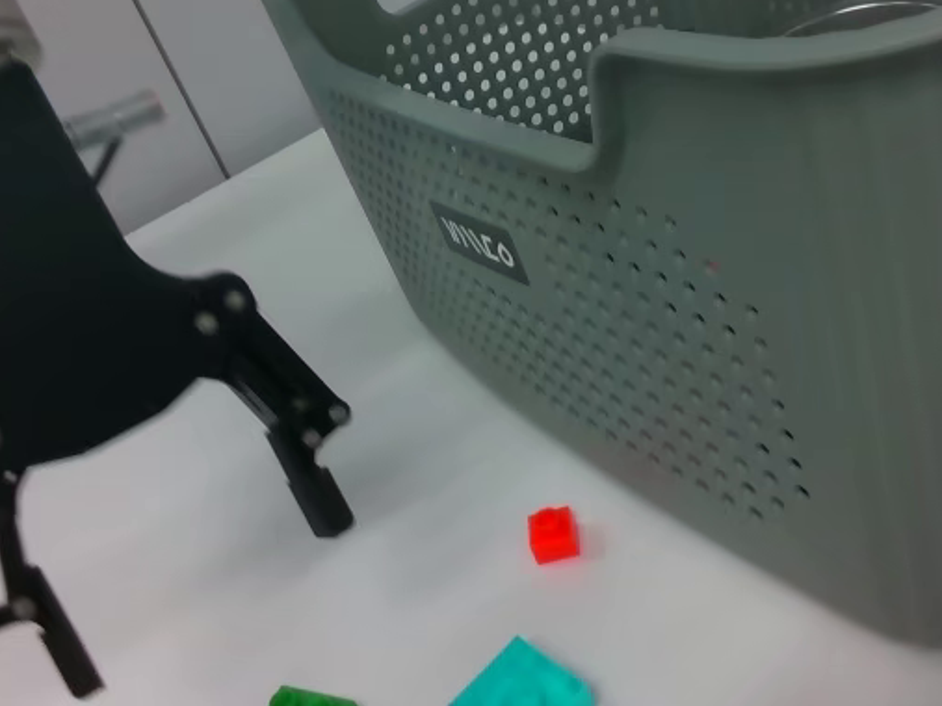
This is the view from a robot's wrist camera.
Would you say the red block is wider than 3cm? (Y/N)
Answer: N
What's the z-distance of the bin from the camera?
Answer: ~26.8cm
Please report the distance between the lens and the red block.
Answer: ~38.9cm
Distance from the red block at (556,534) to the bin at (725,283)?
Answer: ~15.2cm
